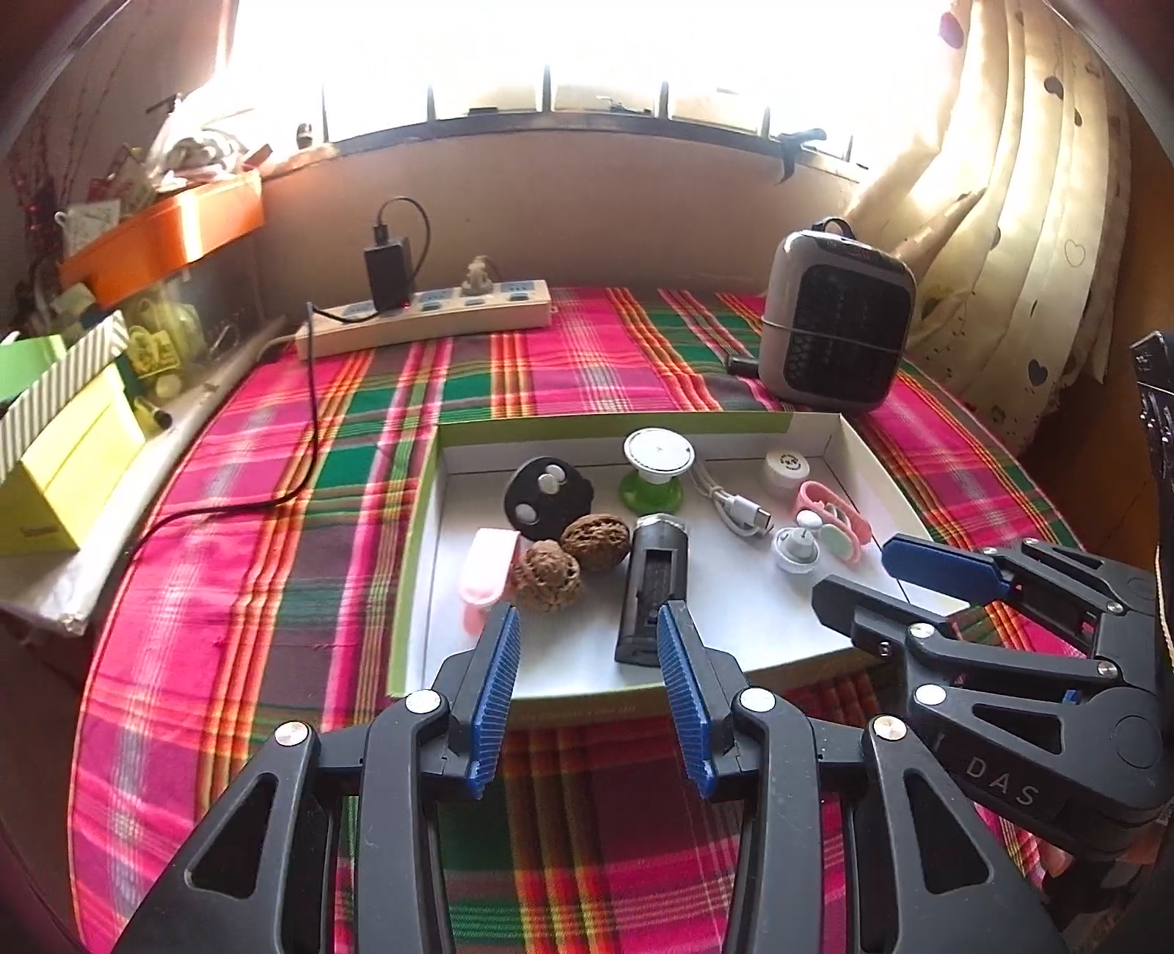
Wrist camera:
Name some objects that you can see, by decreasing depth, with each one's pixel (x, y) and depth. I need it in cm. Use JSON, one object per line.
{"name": "white power strip", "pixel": [512, 305], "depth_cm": 38.0}
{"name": "black power adapter", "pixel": [392, 274], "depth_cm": 35.5}
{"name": "small white round object", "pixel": [784, 470], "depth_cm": 23.0}
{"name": "white USB cable", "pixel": [742, 516], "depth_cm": 21.6}
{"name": "small white round object", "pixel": [660, 455], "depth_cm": 21.4}
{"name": "black round object", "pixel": [545, 494], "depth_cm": 20.8}
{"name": "small white round object", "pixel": [795, 550], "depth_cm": 19.6}
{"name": "white cardboard tray", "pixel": [740, 604], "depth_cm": 19.3}
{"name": "black plastic device", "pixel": [657, 574], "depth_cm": 17.8}
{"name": "small white round object", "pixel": [755, 698], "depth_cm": 7.6}
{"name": "small white round object", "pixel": [421, 701], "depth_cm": 7.6}
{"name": "small white round object", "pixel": [930, 694], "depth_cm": 7.3}
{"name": "small white round object", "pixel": [887, 727], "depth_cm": 6.2}
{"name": "small white round object", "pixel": [289, 734], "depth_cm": 6.2}

